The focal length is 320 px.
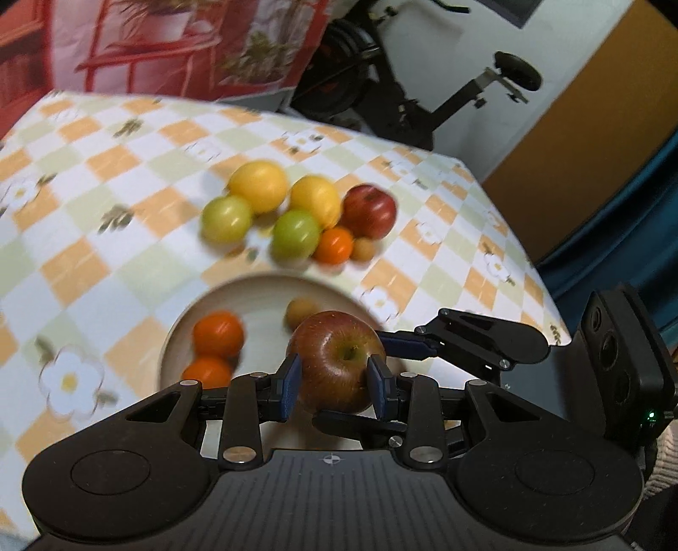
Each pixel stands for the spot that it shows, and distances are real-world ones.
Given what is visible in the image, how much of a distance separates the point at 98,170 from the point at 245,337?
259 millimetres

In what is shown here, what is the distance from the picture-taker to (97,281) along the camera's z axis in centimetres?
21.4

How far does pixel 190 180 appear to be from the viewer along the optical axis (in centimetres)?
31.2

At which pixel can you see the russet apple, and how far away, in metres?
(337, 360), 0.166 metres

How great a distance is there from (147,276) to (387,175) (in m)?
0.379

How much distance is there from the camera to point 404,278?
358 millimetres

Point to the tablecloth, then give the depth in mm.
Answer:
(127,237), 246 mm

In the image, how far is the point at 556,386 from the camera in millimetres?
153

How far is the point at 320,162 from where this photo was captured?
16.67 inches

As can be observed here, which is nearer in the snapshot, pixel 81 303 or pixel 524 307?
pixel 81 303

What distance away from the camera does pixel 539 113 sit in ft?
3.344

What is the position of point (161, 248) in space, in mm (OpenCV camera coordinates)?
(-154, -35, 256)

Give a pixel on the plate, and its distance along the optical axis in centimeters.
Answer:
(262, 292), 25.9 centimeters

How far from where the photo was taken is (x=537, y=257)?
879mm

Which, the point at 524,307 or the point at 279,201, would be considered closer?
the point at 279,201

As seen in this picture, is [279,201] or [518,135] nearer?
[279,201]

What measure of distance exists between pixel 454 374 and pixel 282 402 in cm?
26.2

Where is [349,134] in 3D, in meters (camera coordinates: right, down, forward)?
(0.030, -0.265, 0.510)

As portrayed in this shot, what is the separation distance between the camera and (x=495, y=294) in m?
0.418

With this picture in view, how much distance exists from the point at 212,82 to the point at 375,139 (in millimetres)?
674
